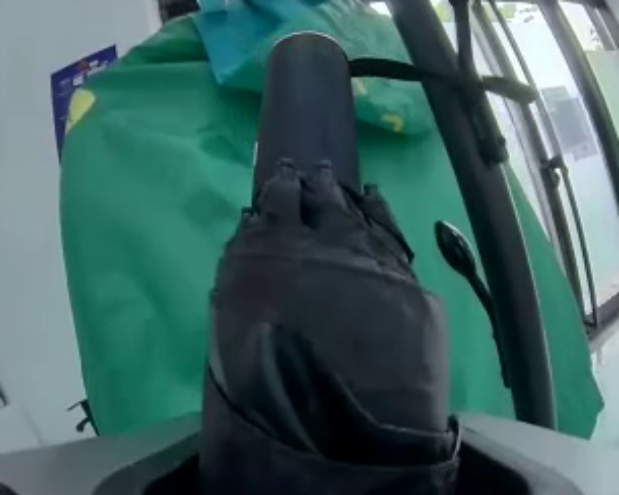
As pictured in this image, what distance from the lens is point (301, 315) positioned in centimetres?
6.1

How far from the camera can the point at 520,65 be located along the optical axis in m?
1.53

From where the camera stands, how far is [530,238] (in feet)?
1.06

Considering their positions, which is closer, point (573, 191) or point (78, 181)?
point (78, 181)

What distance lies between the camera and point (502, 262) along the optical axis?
142 mm

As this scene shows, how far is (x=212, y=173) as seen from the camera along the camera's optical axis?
0.625 ft

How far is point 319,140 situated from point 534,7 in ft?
9.44

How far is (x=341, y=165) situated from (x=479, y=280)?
0.13 m

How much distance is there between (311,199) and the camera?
0.07m

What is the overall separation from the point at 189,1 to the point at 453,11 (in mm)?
1760

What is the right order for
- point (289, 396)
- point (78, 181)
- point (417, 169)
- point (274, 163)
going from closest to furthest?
1. point (289, 396)
2. point (274, 163)
3. point (78, 181)
4. point (417, 169)

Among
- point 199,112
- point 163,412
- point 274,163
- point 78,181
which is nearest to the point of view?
point 274,163

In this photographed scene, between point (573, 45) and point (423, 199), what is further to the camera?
point (573, 45)

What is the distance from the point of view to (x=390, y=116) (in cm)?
23.4

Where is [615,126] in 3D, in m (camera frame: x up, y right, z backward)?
(0.985, 2.350, -1.626)

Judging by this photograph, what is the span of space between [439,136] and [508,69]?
1.95 metres

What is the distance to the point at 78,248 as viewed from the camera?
171 millimetres

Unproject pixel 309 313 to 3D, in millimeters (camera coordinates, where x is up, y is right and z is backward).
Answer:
(-13, 0, -61)

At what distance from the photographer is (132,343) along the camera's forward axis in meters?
0.15

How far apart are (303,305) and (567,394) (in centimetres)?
43.2

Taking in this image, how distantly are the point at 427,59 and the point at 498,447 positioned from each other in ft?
0.57

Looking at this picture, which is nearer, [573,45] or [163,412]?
[163,412]

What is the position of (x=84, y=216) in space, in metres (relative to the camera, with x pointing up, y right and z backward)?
(0.021, -0.146, -0.177)
